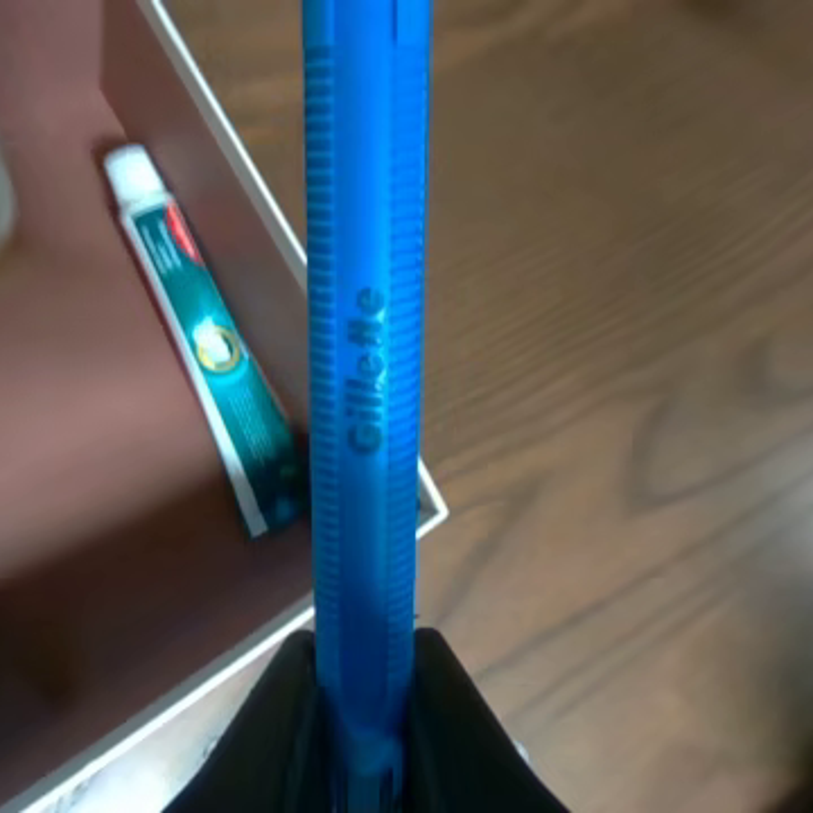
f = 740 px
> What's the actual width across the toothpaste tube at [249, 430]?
22 mm.
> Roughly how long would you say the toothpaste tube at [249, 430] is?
146 mm.
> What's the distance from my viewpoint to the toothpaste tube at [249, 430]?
268 mm.
